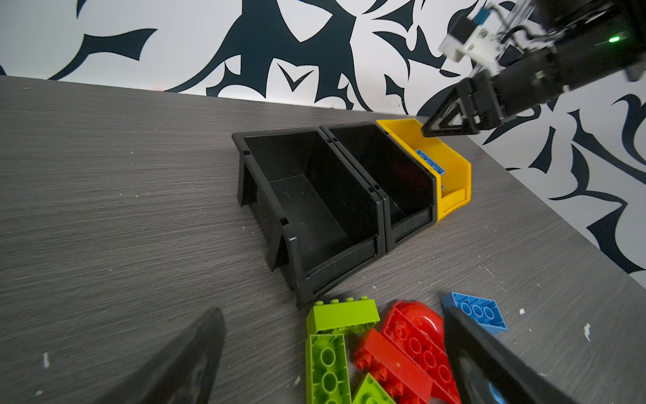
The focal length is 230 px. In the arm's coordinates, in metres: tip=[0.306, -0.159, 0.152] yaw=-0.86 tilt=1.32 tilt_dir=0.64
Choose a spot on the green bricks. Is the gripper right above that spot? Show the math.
Green bricks: at (342, 315)
Spot straight below the gripper: (279, 393)
Gap right in the image: about 0.046 m
Gap up in the image: about 0.049 m
Image right, in the arm's axes = (cos(yaw), sin(yaw)) = (cos(-0.86), sin(-0.86)) = (0.652, -0.758)
Image up, in the arm's axes = (-sin(yaw), cos(yaw)) = (0.758, 0.652)
Move = gap right * image right + gap up * image up = 0.046 * (0.652, -0.758) + 0.049 * (0.758, 0.652) = (0.067, -0.003) m
Target = tip + move = (0.306, -0.159) + (0.067, -0.003) = (0.373, -0.162) m
Distance to move = sqrt(0.067^2 + (-0.003)^2) = 0.067 m
Lined up (within 0.02 m)? 0.067 >= 0.02, so no
